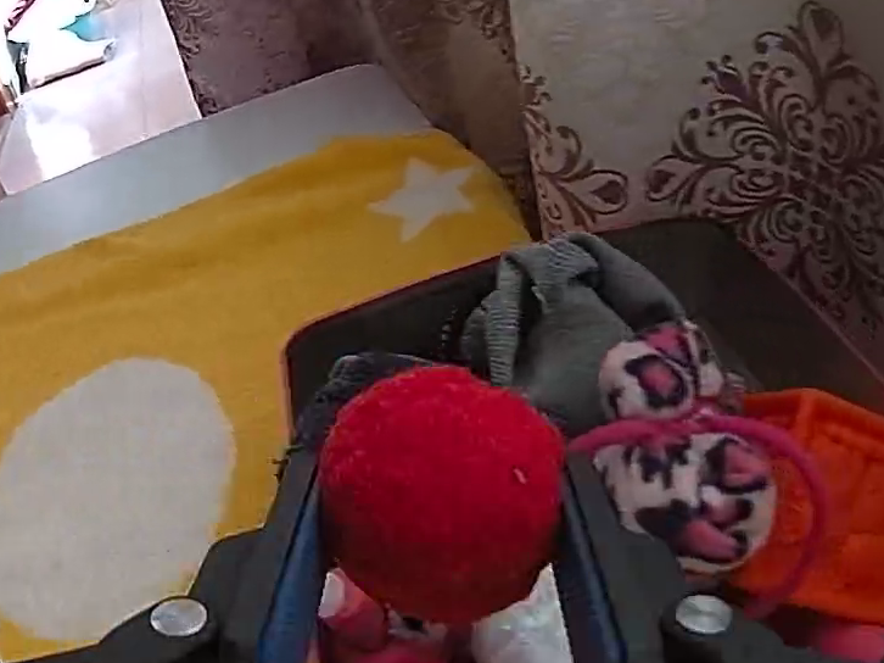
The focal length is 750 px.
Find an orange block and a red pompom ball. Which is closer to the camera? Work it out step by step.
Orange block: at (855, 500), depth: about 16.4 cm
Red pompom ball: at (441, 500), depth: about 10.3 cm
Comparison: 10.3 < 16.4
Closer to the camera: red pompom ball
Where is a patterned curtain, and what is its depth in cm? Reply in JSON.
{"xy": [818, 134], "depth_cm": 25.0}
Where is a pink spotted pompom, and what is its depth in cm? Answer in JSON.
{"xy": [678, 494], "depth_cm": 14.8}
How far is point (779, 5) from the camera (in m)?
0.229
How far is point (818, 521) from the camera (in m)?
0.148
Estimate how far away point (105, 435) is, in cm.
32.3
